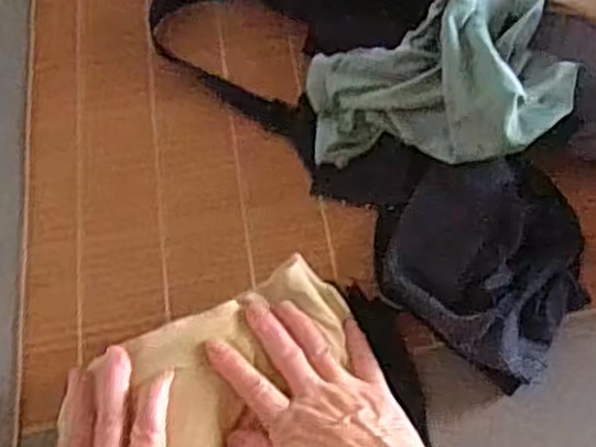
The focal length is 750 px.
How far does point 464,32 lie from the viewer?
55.9 centimetres

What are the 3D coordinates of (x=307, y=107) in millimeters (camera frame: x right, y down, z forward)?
(10, -96, 624)

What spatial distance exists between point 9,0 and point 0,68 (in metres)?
0.079

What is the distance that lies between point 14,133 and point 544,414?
0.463 metres

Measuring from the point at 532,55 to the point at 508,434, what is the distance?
0.288 meters

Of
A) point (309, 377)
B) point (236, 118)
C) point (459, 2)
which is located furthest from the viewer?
point (236, 118)

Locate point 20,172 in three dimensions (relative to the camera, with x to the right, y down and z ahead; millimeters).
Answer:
(-208, -40, 630)

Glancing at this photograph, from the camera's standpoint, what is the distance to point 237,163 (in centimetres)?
61.6

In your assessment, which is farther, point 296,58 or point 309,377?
point 296,58

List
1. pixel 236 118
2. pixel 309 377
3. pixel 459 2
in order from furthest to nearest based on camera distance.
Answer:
pixel 236 118 > pixel 459 2 > pixel 309 377

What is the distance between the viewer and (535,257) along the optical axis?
489 millimetres

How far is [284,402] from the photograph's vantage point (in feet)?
1.528

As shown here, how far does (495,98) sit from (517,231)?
9.8 cm

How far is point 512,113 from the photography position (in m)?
0.516

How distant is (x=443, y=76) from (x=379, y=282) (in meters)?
0.160

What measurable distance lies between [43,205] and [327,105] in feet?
0.740

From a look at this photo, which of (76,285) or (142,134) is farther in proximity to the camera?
(142,134)

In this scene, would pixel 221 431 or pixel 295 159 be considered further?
pixel 295 159

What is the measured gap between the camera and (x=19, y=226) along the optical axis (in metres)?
0.604

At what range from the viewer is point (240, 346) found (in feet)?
1.590

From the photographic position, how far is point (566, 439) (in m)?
0.465

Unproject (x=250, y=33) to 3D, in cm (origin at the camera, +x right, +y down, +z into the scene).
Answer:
(-3.9, -16.7, 67.3)

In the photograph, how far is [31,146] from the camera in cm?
64.1
